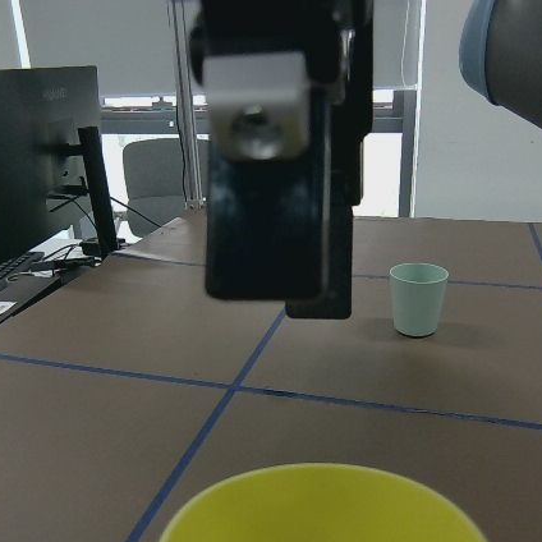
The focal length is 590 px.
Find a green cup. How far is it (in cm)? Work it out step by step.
Location: (417, 281)
Edges: (419, 263), (419, 336)
Size in the image = 336 - 263 = 73 px
Physical size ≈ 10.4 cm
Depth = focal length · physical size / size in the image = 590 · 10.4 / 73 = 84.1 cm
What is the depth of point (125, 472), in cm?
56.4
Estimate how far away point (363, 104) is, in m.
0.16
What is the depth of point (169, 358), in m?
0.77
